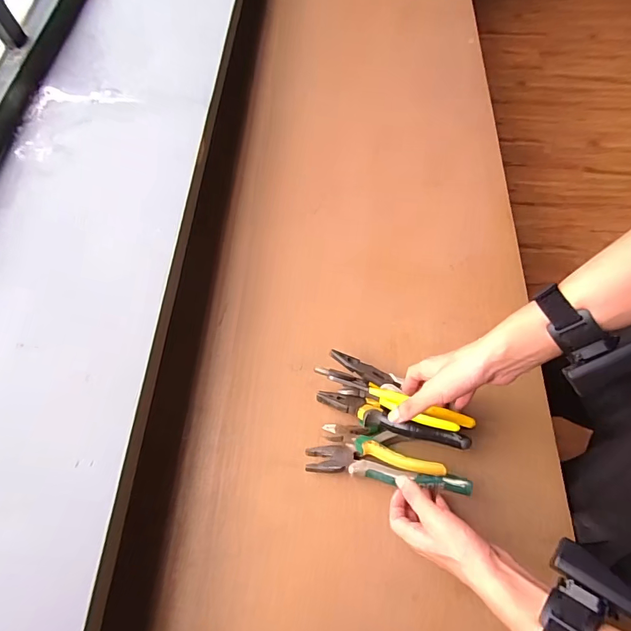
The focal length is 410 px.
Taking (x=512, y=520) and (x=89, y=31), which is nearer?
(x=512, y=520)

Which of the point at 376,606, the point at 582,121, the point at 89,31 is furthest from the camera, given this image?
the point at 582,121

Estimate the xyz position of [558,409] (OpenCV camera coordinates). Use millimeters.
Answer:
(458, 177, 782)

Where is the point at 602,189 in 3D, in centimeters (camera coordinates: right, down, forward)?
(125.8, -55.0, 181.4)

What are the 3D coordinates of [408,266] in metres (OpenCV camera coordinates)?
(0.156, -0.083, 0.696)

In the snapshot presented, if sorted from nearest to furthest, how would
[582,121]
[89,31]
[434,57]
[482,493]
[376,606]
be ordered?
[376,606] < [482,493] < [89,31] < [434,57] < [582,121]

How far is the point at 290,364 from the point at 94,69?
24.88 inches

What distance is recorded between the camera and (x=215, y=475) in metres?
0.538

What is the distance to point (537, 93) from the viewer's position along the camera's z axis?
80.63 inches

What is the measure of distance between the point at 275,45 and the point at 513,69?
69.89 inches

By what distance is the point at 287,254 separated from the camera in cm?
70.3

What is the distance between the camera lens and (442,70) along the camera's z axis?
0.948 meters

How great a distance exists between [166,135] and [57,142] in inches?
6.64

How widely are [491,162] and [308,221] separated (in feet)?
1.213

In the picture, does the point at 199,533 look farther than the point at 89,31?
No

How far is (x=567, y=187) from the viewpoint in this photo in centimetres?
182.5

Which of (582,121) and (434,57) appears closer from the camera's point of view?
(434,57)

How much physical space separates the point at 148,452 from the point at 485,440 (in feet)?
1.463

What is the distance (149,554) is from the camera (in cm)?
48.8

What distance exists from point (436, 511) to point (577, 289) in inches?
9.76

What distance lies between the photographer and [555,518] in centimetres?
51.5

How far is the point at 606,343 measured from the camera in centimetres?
37.7

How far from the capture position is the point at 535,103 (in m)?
2.024
